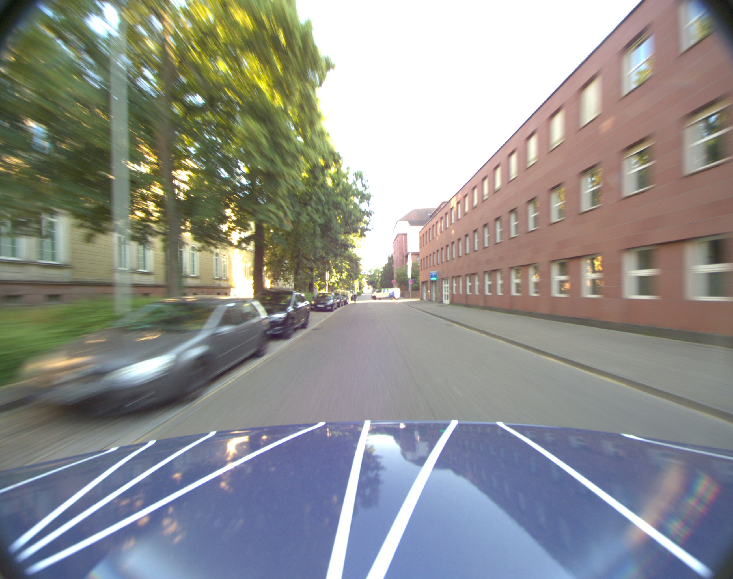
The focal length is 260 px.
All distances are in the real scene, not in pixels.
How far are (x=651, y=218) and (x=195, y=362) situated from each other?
438 inches

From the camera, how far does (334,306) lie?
66.5 ft

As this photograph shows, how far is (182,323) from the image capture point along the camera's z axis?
17.2 feet

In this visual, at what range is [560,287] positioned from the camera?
425 inches

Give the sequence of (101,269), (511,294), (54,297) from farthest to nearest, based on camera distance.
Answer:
(101,269)
(54,297)
(511,294)

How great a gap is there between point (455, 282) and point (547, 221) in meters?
12.0

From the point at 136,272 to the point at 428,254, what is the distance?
2781cm

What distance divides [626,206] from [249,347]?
11028 millimetres

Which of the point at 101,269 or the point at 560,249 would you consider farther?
the point at 101,269

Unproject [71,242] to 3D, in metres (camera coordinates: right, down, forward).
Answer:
(-18.46, -3.09, 16.03)

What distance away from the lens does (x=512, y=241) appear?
13.5m

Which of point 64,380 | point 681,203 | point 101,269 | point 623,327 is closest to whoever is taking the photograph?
point 64,380

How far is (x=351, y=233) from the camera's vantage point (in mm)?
15548

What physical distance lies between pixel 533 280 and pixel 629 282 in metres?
4.48

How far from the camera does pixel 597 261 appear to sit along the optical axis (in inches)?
361

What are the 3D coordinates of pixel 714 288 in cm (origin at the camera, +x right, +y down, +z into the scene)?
(811, -8, 602)

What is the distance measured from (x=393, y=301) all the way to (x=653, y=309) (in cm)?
3005

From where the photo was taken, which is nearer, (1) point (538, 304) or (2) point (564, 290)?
(2) point (564, 290)

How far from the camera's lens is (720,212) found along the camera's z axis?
5634 millimetres

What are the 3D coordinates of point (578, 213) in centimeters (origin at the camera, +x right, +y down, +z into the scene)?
(763, -285, 935)

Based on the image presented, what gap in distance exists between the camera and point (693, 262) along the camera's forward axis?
6.26 metres

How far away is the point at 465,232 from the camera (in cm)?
1959
